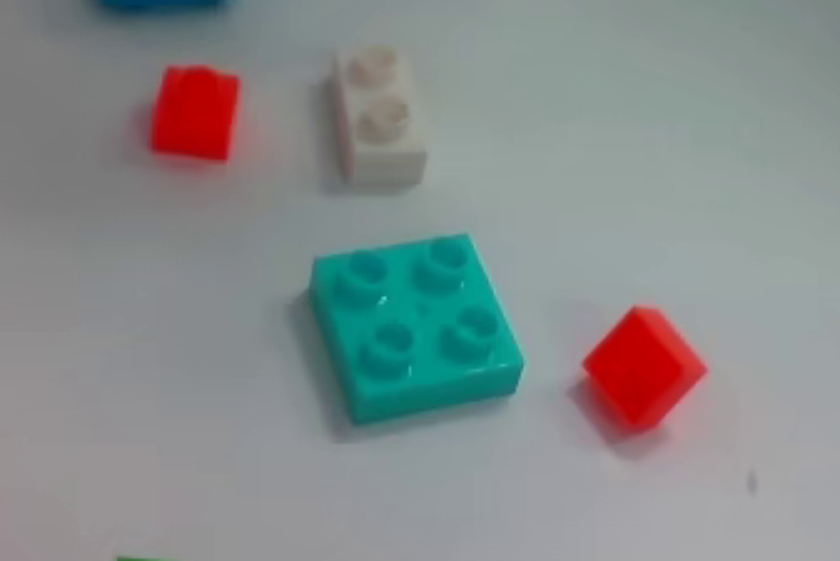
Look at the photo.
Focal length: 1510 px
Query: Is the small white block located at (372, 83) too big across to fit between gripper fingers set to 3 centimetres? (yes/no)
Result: No
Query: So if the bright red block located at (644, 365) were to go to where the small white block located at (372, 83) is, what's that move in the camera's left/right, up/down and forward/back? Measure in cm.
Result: Left by 5.2 centimetres, up by 5.2 centimetres, forward by 4.1 centimetres
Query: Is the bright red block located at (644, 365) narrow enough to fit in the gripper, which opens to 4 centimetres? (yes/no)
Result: Yes
